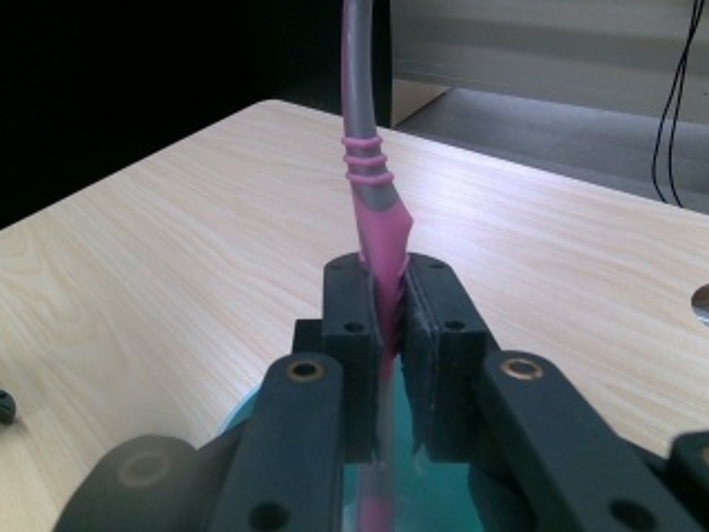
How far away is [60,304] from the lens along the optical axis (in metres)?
0.372

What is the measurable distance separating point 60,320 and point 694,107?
1472 mm

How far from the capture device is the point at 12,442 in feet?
0.913

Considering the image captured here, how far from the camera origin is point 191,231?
1.391 feet

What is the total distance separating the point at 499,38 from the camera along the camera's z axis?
1452 millimetres

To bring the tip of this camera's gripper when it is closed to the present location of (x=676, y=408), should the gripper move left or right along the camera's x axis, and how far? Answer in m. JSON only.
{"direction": "right", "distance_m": 0.153}

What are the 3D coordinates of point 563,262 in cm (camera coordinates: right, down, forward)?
(14.1, -0.2, 32.9)

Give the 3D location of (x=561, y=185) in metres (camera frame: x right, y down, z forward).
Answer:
(0.169, -0.066, 0.398)

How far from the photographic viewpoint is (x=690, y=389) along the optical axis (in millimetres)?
246

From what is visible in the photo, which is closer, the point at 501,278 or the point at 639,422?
the point at 639,422

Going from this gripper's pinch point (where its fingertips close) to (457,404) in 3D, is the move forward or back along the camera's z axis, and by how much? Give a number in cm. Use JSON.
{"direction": "back", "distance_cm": 3.4}

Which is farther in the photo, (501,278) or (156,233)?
(156,233)

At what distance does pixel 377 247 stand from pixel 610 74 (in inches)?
58.82

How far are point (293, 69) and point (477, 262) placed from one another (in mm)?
708

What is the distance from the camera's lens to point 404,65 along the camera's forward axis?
5.679 ft

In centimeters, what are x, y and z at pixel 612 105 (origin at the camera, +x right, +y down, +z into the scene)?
(72.4, -45.2, 136.5)

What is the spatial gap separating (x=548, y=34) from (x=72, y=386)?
1.471 m

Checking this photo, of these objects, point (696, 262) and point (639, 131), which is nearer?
point (696, 262)

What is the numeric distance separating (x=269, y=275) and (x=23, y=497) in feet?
0.645

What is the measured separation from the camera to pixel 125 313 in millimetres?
353

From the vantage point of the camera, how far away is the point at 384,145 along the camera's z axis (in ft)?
1.638

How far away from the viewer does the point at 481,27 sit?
1.466 meters

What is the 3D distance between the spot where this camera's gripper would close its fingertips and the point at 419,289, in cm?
2.2

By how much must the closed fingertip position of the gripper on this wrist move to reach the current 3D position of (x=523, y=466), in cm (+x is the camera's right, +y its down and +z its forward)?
(1.4, 1.7, -5.6)

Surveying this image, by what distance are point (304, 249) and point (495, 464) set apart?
319mm

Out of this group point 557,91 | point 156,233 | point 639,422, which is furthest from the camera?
point 557,91

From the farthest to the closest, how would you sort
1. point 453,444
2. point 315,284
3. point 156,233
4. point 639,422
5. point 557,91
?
point 557,91
point 156,233
point 315,284
point 639,422
point 453,444
